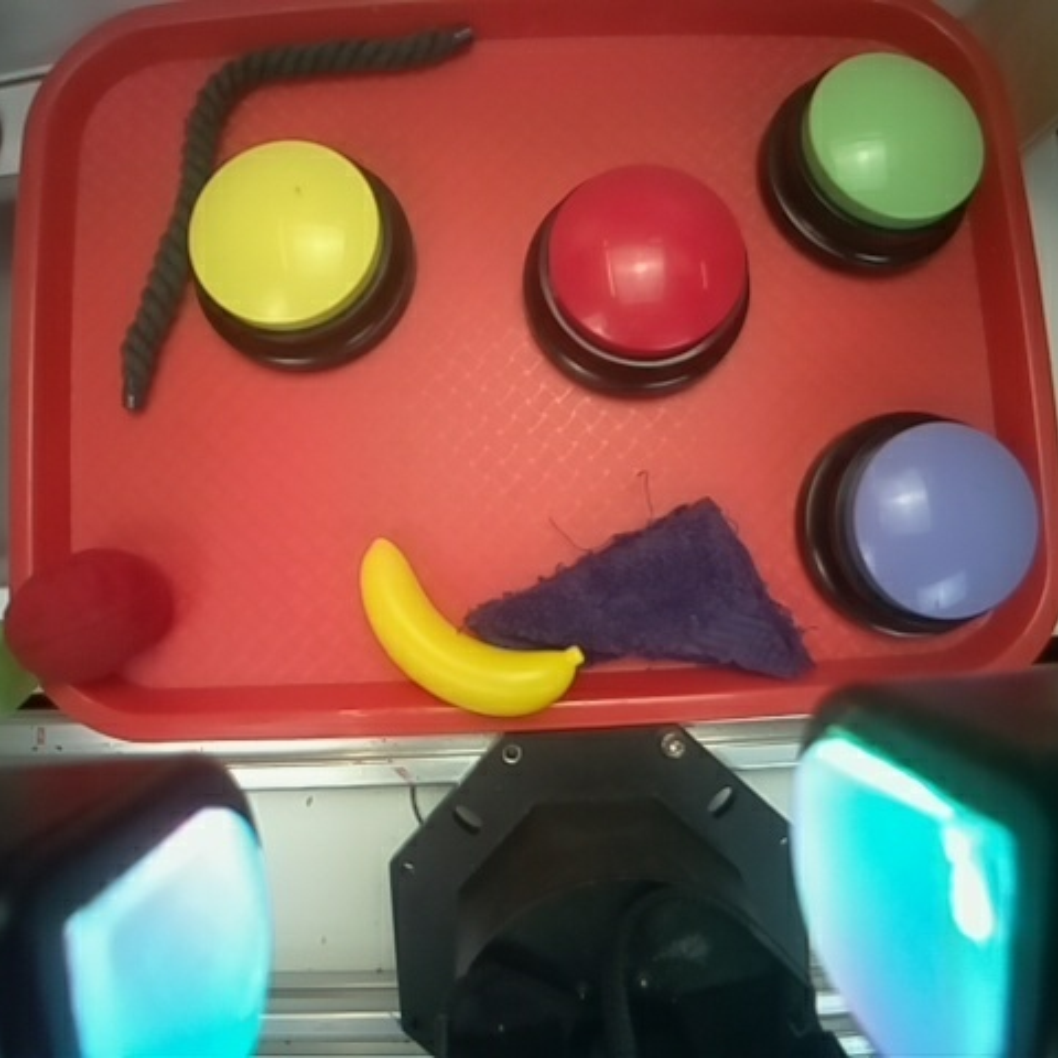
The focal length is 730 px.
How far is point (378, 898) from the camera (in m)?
0.28
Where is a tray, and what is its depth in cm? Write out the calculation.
Position in the image: (450, 446)
Edges: (14, 374), (1045, 353)
Apparent size = √((1045 − 14)² + (374 − 353)²) = 1031 px
Actual size ≈ 40.3 cm
Depth = focal length × actual size / apparent size = 730 × 40.3 / 1031 = 28.5 cm
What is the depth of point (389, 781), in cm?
28.1
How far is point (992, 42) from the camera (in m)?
0.29
